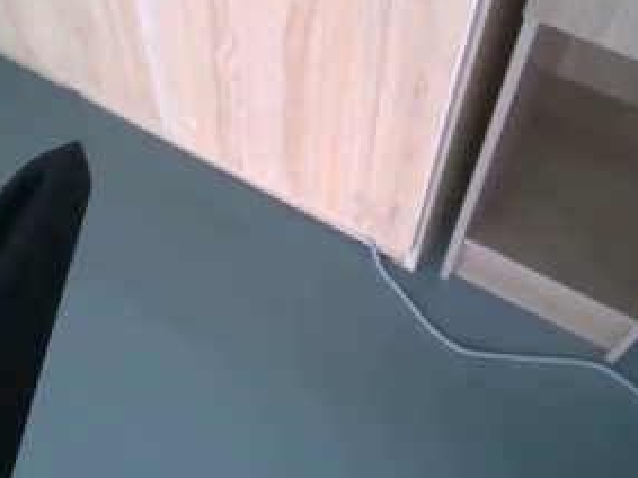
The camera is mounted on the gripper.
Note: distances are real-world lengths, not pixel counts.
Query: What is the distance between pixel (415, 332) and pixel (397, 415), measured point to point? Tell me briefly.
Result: Just about 5.3 in.
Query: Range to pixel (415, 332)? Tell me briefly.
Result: Roughly 44.7 in.
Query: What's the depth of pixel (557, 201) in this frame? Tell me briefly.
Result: Around 43.5 in.
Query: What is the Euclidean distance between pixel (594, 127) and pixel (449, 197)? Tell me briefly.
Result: Estimated: 12.8 in.
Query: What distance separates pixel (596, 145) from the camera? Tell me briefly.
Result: 45.9 in, roughly.
